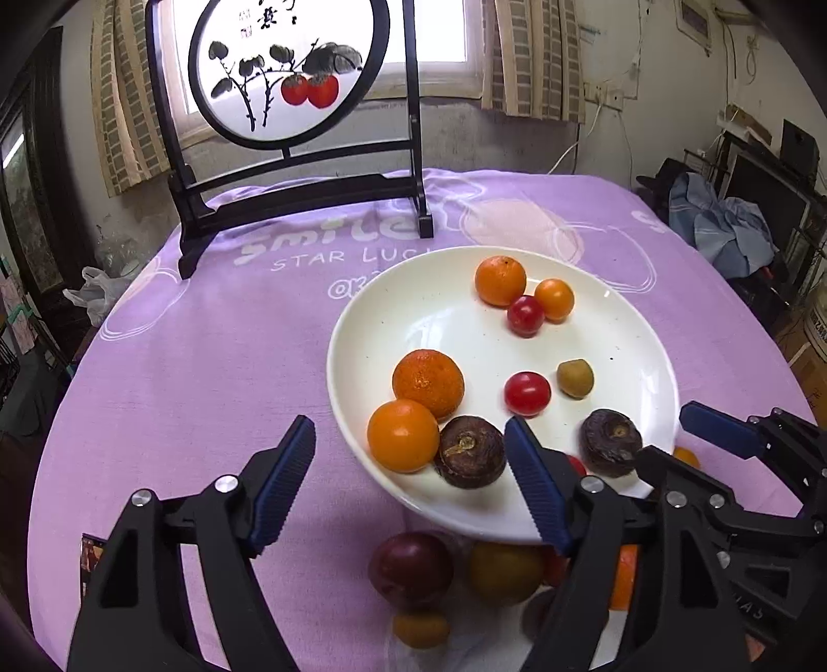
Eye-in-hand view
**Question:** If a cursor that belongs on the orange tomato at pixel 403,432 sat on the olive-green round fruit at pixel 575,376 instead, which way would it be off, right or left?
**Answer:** right

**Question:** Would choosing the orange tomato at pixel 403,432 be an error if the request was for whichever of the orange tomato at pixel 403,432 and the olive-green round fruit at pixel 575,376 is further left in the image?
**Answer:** no

